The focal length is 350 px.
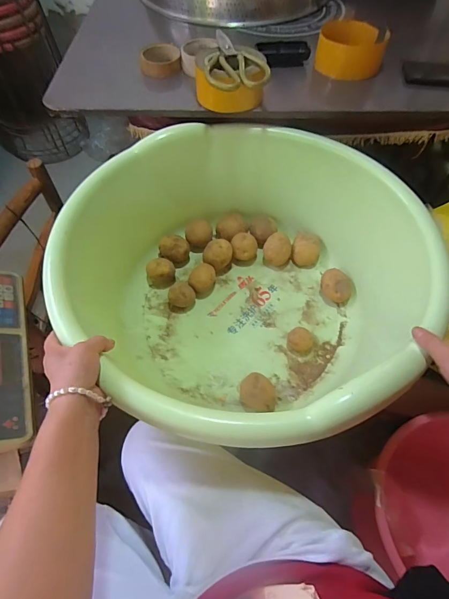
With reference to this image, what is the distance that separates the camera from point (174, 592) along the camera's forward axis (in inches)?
15.06

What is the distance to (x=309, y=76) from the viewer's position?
0.779 m

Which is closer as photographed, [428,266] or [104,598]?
[104,598]

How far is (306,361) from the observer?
642mm

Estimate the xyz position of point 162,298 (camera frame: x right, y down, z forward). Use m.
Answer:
(-0.126, -0.003, 0.718)

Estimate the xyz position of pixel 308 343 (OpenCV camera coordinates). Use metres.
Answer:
(0.150, 0.079, 0.629)

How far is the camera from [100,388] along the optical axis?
1.297 feet

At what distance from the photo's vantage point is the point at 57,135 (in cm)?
148.1

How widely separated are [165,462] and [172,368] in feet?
0.628

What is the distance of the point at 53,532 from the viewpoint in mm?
288

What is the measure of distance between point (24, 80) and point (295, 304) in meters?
1.309

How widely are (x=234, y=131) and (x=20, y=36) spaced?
1.021 meters

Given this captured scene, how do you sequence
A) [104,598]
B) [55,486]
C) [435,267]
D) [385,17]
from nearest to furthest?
[55,486] < [104,598] < [435,267] < [385,17]

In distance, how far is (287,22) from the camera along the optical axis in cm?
87.3

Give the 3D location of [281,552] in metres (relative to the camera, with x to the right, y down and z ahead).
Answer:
(0.058, 0.256, 0.357)

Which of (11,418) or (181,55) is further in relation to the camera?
(181,55)

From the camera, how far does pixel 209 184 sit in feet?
2.549

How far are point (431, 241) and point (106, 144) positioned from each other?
4.833ft

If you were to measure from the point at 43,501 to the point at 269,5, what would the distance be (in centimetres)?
108.9

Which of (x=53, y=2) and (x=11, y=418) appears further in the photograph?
(x=53, y=2)

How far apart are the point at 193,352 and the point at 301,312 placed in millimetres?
231

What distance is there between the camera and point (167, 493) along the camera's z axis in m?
0.444

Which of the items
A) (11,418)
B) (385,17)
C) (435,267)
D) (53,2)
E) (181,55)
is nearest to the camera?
(435,267)
